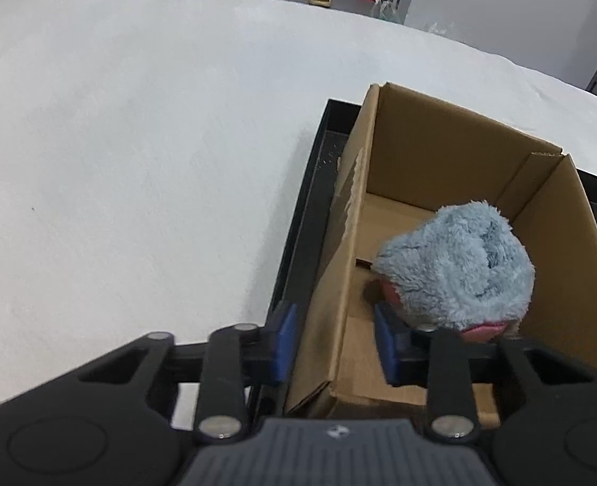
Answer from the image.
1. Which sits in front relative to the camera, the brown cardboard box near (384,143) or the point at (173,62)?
brown cardboard box near (384,143)
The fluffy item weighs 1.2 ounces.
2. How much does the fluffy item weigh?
The fluffy item weighs 1.2 ounces.
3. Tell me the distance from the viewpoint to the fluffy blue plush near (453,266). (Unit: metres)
0.192
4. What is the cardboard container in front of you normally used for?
Storing or shipping things
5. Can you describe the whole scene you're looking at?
An open brown cardboard box sits in a black tray on a white surface, with a fluffy blue-grey item that has some pink or red on it inside the box. My black gripper with blue-tipped fingers is at the bottom of the view.
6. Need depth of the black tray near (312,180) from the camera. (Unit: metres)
0.313
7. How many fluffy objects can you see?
One
